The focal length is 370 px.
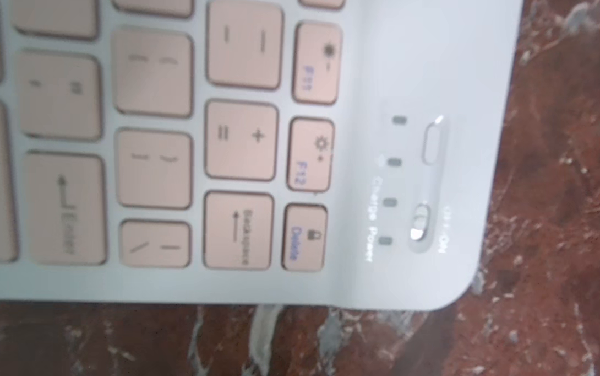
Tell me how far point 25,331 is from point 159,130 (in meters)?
0.05

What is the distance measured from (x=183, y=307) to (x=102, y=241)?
22mm

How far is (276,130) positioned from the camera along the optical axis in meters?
0.08

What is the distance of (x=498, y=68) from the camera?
0.08 metres

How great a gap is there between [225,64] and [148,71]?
1.5 centimetres

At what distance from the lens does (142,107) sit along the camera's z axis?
7.5cm

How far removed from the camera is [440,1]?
0.256ft

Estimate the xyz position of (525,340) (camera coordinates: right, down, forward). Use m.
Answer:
(0.061, 0.039, 0.097)

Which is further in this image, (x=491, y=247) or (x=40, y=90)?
(x=491, y=247)

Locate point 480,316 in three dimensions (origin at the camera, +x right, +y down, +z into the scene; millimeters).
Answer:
(47, 32, 94)

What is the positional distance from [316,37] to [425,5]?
23mm

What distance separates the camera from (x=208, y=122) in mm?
76

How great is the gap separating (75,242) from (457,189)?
83 millimetres

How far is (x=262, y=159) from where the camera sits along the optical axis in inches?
3.08

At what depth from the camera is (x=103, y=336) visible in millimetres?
83

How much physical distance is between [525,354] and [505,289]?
0.02 meters

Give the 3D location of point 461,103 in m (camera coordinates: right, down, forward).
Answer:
(0.034, -0.016, 0.081)

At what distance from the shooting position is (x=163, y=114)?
7.5 centimetres

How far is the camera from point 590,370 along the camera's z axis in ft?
0.33
